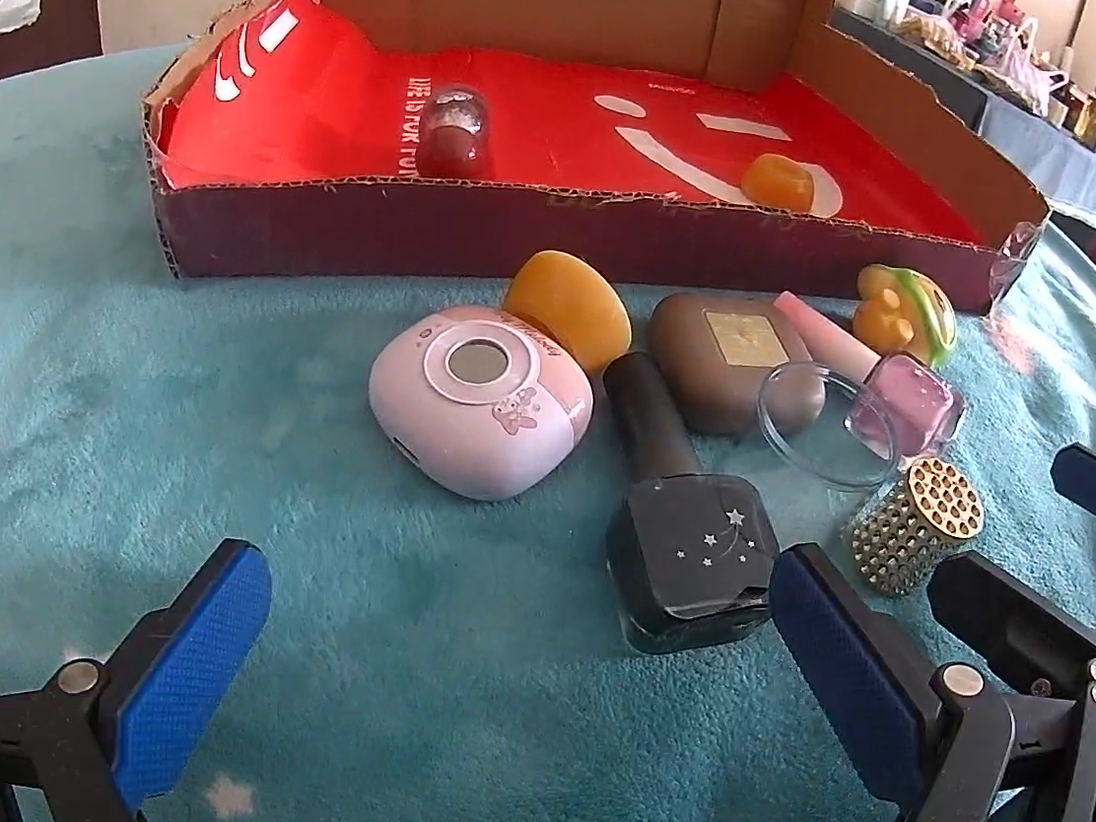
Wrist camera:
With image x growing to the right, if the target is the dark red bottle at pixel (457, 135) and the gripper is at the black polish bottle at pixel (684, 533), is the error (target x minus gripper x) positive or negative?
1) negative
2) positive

1)

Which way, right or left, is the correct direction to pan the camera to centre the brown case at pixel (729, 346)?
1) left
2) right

2)

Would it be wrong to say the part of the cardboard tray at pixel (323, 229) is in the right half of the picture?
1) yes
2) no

1)

